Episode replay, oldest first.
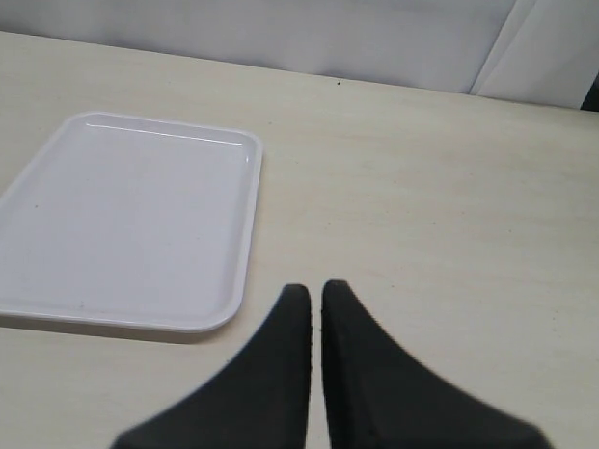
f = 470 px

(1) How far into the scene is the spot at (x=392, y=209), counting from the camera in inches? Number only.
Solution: 18.0
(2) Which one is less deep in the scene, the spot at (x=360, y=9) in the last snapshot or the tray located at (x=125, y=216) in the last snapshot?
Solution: tray located at (x=125, y=216) in the last snapshot
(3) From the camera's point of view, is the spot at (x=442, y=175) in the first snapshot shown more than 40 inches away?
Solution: No.
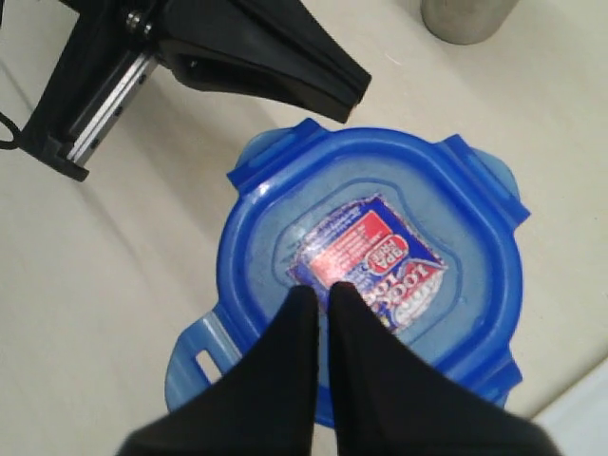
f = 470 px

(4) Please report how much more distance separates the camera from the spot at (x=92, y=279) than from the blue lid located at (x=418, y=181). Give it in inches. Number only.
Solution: 6.7
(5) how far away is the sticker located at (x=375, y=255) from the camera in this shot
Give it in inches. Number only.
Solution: 5.1
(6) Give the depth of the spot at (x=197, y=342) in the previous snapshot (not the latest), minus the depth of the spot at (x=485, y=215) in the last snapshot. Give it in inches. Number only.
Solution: 7.3
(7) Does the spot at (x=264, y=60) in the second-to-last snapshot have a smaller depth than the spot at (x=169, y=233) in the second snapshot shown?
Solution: No.
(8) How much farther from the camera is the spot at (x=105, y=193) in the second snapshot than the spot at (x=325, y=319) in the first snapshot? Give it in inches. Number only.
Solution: 8.7
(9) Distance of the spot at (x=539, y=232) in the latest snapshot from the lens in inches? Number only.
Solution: 11.7
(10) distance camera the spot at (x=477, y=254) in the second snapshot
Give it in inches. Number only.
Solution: 5.2
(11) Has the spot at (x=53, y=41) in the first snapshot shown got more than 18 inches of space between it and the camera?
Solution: Yes.
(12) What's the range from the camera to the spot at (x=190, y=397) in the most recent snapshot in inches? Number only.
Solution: 5.0
